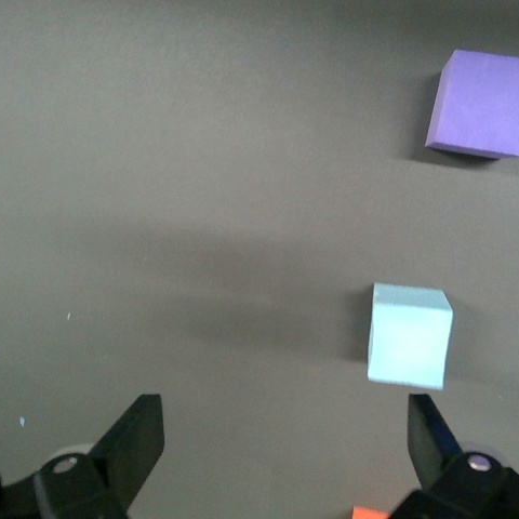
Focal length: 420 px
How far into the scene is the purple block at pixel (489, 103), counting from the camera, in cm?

It's about 27.9 cm away.

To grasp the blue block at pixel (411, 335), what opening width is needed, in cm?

Something like 5.9 cm.

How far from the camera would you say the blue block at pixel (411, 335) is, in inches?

Roughly 12.5 in.

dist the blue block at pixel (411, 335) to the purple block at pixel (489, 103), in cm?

roughly 17.2 cm

